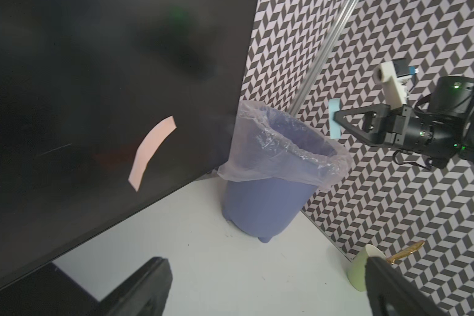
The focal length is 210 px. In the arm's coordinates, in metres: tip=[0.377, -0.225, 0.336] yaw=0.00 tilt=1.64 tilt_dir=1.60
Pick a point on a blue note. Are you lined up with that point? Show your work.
Blue note: at (334, 109)
Going straight down, the gripper lands: below the image
Gap right in the image ≈ 0.137 m
Gap up in the image ≈ 0.290 m
Image right, in the arm's axes = (cos(yaw), sin(yaw)) = (cos(0.00), sin(0.00)) = (1.000, 0.000)
Image up, in the arm's axes = (-sin(yaw), cos(yaw)) = (0.000, 1.000)
Move = gap right × image right + gap up × image up = 0.137 × (1.000, 0.000) + 0.290 × (0.000, 1.000) = (0.137, 0.290) m
Goal = tip + move = (0.377, -0.225) + (0.137, 0.290) = (0.514, 0.065) m
Distance to move = √(0.137² + 0.290²) = 0.321 m
Lined up (within 0.02 m)? 0.321 ≥ 0.02, so no
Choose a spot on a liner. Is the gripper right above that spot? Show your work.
Liner: at (278, 145)
Going straight down, the gripper lands: below the image
Gap right in the image ≈ 0.081 m
Gap up in the image ≈ 0.299 m
Image right, in the arm's axes = (cos(yaw), sin(yaw)) = (cos(0.00), sin(0.00)) = (1.000, 0.000)
Image up, in the arm's axes = (-sin(yaw), cos(yaw)) = (0.000, 1.000)
Move = gap right × image right + gap up × image up = 0.081 × (1.000, 0.000) + 0.299 × (0.000, 1.000) = (0.081, 0.299) m
Goal = tip + move = (0.377, -0.225) + (0.081, 0.299) = (0.458, 0.074) m
Distance to move = √(0.081² + 0.299²) = 0.310 m
Lined up (within 0.02 m)? 0.310 ≥ 0.02, so no
